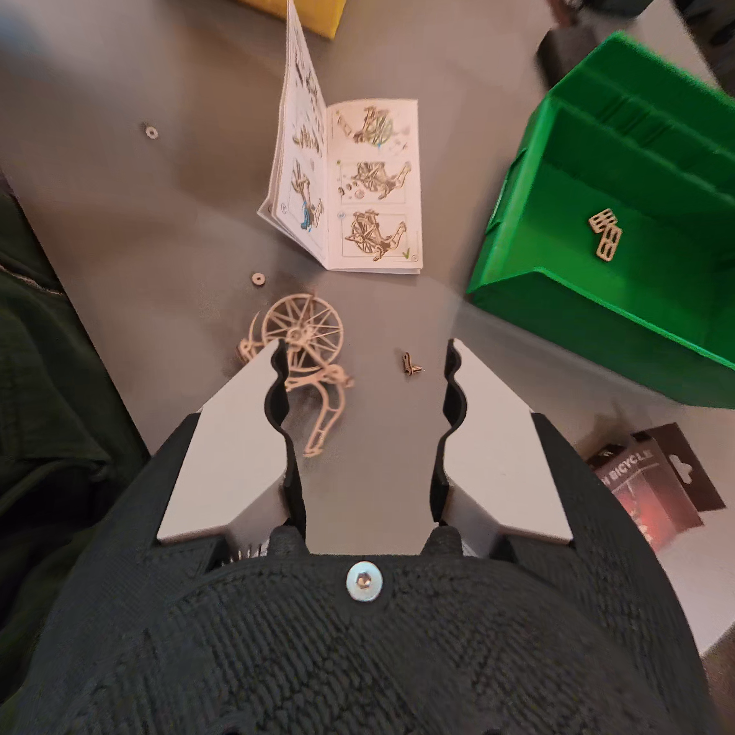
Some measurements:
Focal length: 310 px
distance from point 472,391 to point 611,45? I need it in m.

Roughly 0.33 m

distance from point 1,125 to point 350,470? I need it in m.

Roughly 0.40 m

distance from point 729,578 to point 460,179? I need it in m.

Roughly 0.49 m

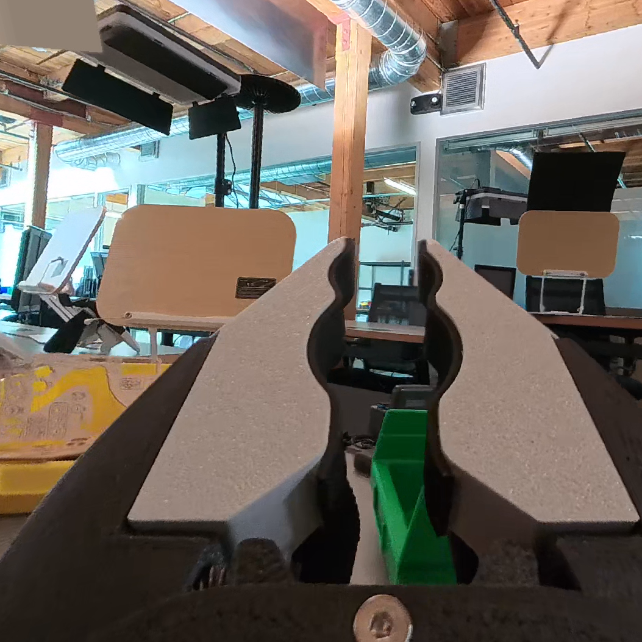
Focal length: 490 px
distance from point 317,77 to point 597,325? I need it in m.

Roughly 2.69 m

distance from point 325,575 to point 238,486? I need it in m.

Roughly 0.36 m

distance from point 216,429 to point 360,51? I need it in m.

Roughly 3.82 m

